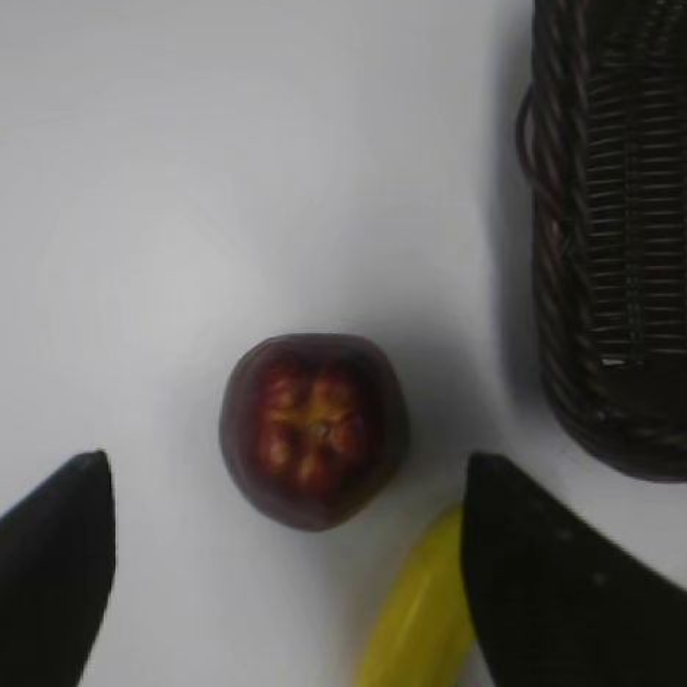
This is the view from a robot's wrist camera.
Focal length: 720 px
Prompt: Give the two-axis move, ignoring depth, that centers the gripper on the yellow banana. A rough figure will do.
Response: Right: 5 centimeters, down: 12 centimeters.

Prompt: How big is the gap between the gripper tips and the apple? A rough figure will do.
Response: About 11 centimeters.

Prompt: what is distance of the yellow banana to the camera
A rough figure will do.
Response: About 26 centimeters.

